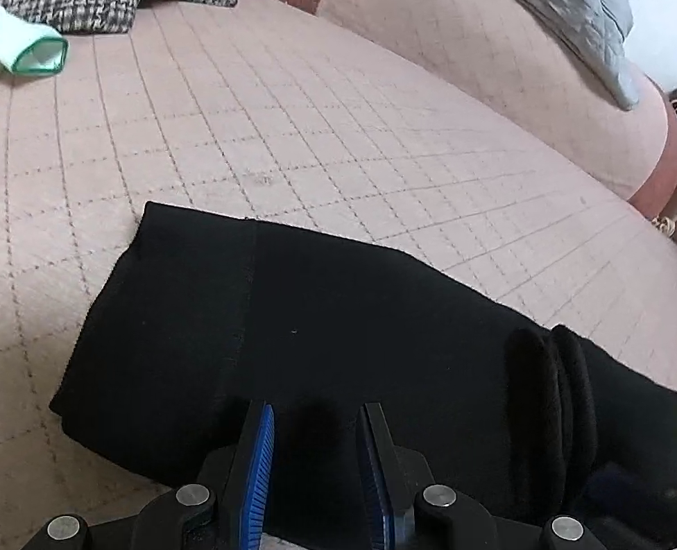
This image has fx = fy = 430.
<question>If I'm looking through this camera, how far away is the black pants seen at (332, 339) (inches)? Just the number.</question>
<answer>6.4</answer>
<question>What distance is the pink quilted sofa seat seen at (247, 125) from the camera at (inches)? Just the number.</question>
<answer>11.4</answer>
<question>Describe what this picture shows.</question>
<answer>A gripper with two blue-lined fingers is over a folded black garment on a pale pink quilted sofa, with a few other cloth items near the top edge.</answer>
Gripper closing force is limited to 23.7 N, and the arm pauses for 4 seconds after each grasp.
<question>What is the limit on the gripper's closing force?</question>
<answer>23.7 N</answer>
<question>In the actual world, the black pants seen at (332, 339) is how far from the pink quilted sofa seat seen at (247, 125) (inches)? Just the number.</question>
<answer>7.6</answer>
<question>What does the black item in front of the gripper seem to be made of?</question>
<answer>It seems to be made of soft, dark fabric.</answer>
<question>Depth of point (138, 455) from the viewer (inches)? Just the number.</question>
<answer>4.6</answer>
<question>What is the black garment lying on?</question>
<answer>The black garment is lying on a pale pink quilted surface that looks like a sofa seat.</answer>
